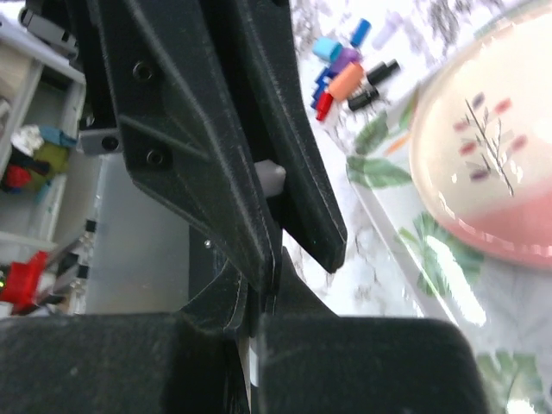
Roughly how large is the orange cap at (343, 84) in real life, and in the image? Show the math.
Actual size: about 4.4 cm
Edge pixels: (333, 95), (362, 67)
Size in the image = sqrt((362 - 333)^2 + (95 - 67)^2) = 40 px
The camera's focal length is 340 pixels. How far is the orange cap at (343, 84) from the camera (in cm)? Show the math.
Depth = focal length * actual size / size in the image = 340 * 4.4 / 40 = 37.4 cm
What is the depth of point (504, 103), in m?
0.263
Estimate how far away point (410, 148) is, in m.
0.303
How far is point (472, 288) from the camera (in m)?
0.247
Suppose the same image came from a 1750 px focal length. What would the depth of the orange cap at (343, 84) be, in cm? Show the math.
Depth = focal length * actual size / size in the image = 1750 * 4.4 / 40 = 192.5 cm
